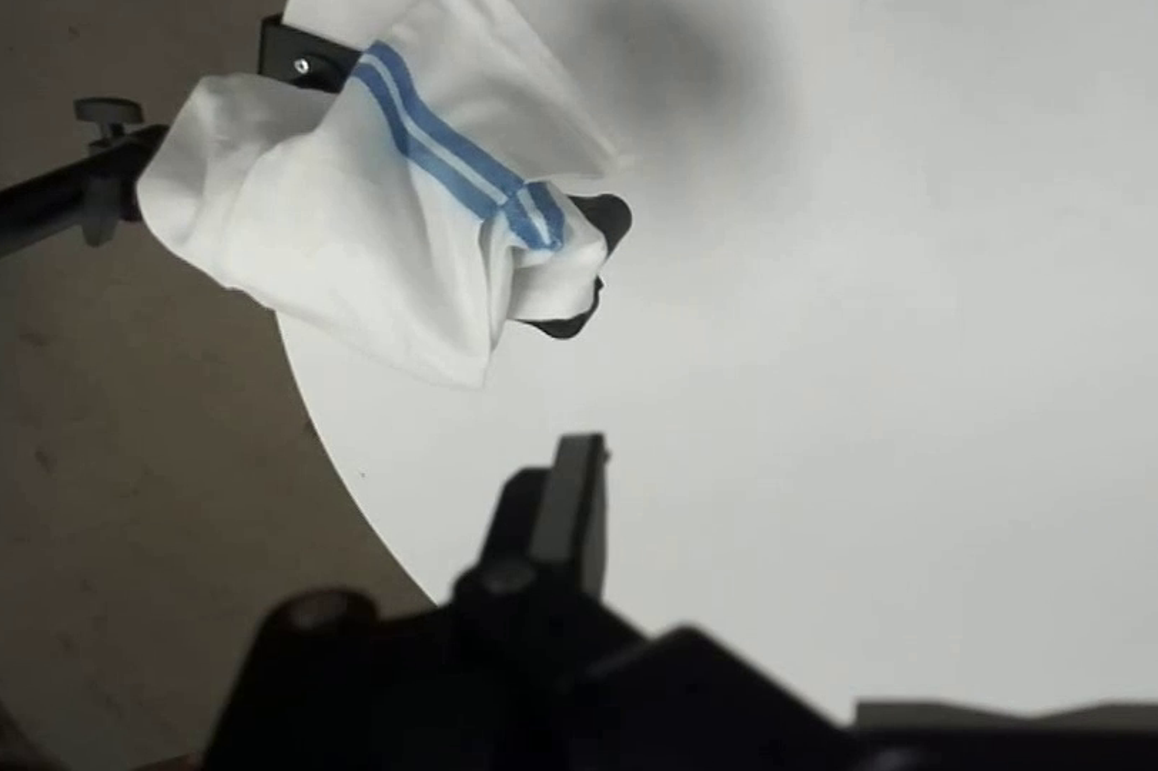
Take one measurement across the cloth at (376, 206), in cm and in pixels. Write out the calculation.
Actual size ≈ 18.4 cm
Edge pixels: (250, 294), (567, 75)
Apparent size = sqrt((567 - 250)^2 + (294 - 75)^2) = 385 px
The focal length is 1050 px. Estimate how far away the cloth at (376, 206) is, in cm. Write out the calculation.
Distance from the camera = focal length * actual size / apparent size = 1050 * 18.4 / 385 = 50.2 cm
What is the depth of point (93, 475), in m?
2.022
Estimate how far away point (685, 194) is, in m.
0.698
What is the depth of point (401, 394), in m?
0.825
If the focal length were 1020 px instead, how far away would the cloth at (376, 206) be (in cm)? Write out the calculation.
Distance from the camera = focal length * actual size / apparent size = 1020 * 18.4 / 385 = 48.7 cm
